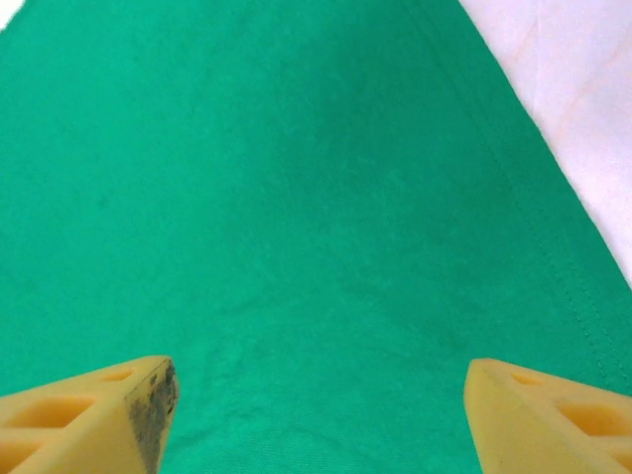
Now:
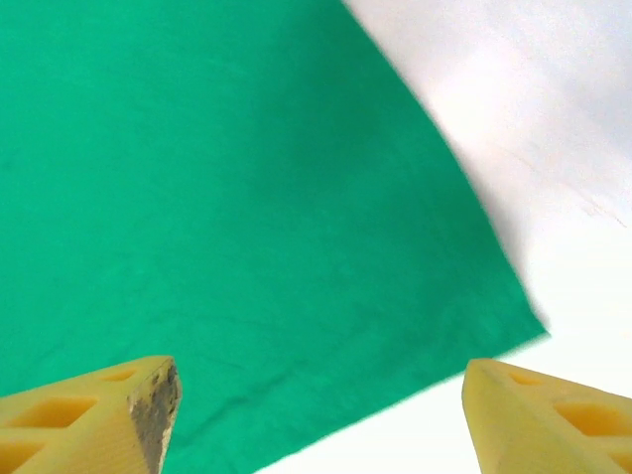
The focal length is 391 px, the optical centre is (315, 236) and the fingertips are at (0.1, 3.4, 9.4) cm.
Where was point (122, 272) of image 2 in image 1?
[212, 352]
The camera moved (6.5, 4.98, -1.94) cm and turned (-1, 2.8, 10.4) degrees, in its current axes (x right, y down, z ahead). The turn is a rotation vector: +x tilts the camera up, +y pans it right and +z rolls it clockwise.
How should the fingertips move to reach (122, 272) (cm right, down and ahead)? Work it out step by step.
In image 1: (212, 352)
Lens distortion: small
Corrected for the turn = (212, 352) rotated by (1, -2.8, -10.4) degrees = (214, 365)
Disparity in y = 365 - 272 = 93 px
Pixels from centre = 365 - 236 = 129 px
Depth = (focal length * move down - pixels from centre * move ahead) / disparity = (391 * 4.98 - 129 * (-1.94)) / 93 = (1947.18 - (-250.26)) / 93 = 2197.44 / 93 = 23.6 cm
Right of the camera = (x - centre x) * depth / focal length = (122 - 315) * 23.6 / 391 = -11.6 cm
Down from the camera = (y - centre y) * depth / focal length = (272 - 236) * 23.6 / 391 = 2.2 cm
Offset = (right, down, depth) - fingertips = (-11.6, 2.2, 23.6) - (0.1, 3.4, 9.4) = (-11.7, -1.2, 14.2) cm
Is that point where the fingertips would close? no
